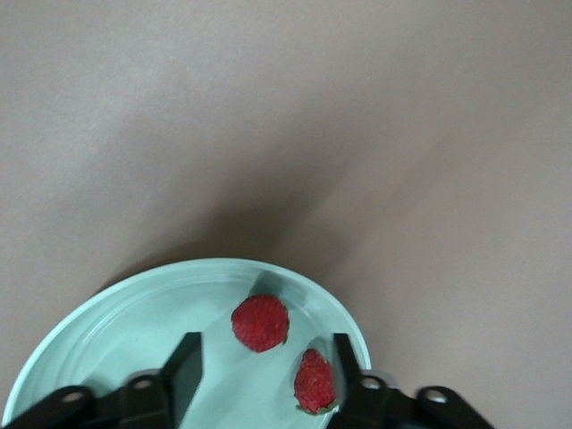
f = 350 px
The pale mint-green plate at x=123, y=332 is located 8.6cm from the end effector's fingertips.
